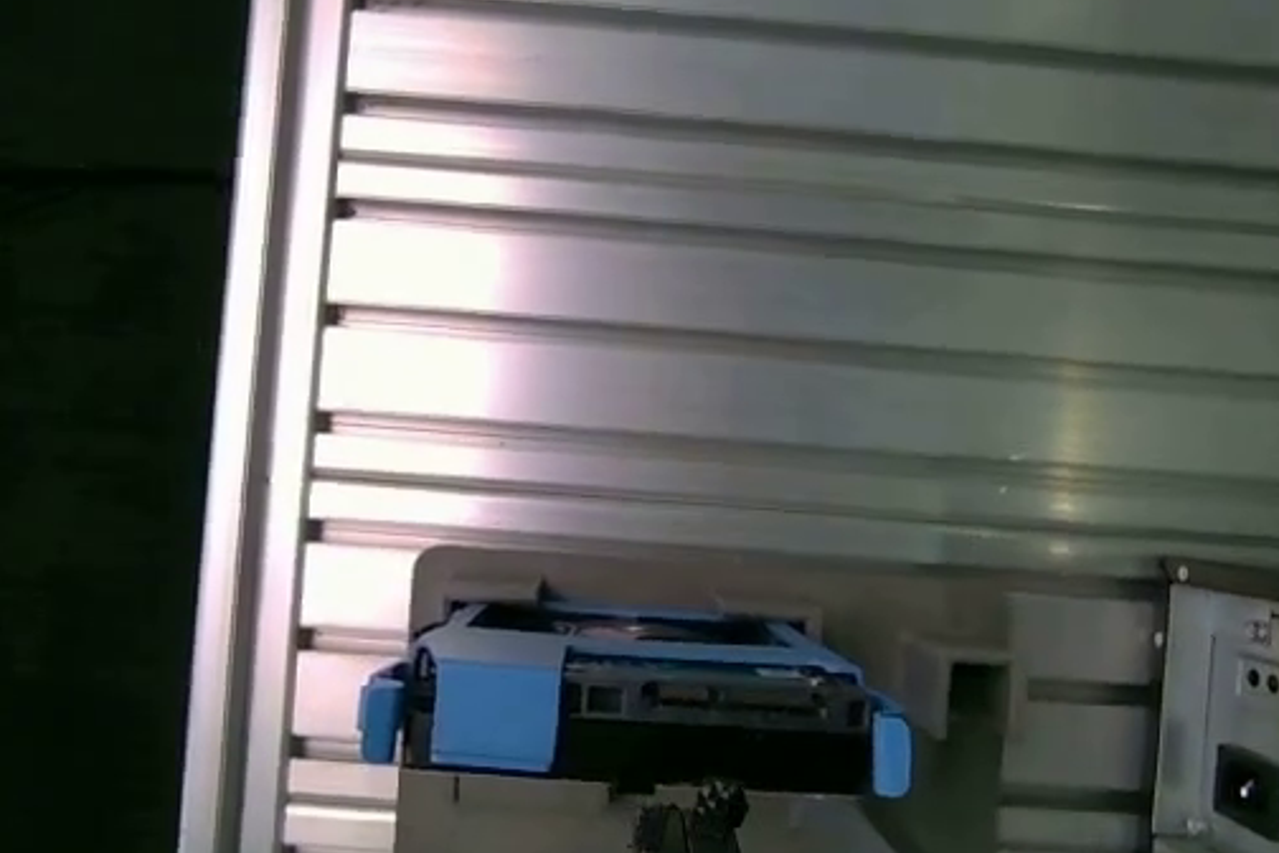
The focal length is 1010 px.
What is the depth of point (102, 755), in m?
1.097
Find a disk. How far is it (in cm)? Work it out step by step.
Position in the image: (635, 709)
Edge pixels: (372, 673), (903, 716)
Size in the image = sqrt((903 - 372)^2 + (716 - 673)^2) = 533 px
Real size ≈ 11.3 cm
Distance = focal length * real size / size in the image = 1010 * 11.3 / 533 = 21.4 cm
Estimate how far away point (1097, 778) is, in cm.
36.8
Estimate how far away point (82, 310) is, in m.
1.099
